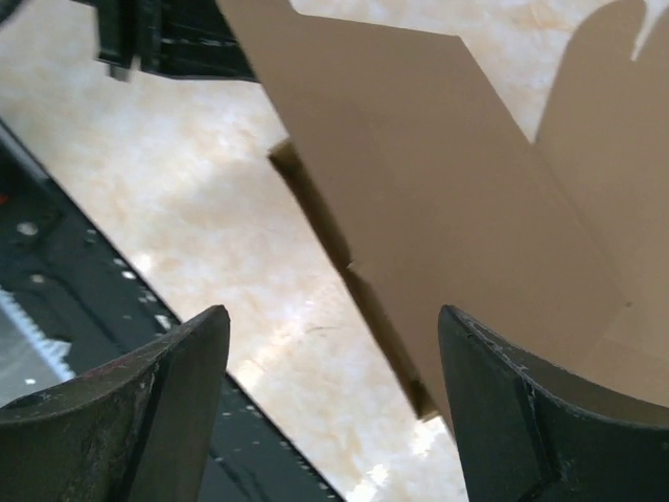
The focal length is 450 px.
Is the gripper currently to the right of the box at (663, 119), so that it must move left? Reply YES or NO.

NO

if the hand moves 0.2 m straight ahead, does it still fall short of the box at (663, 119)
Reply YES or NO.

YES

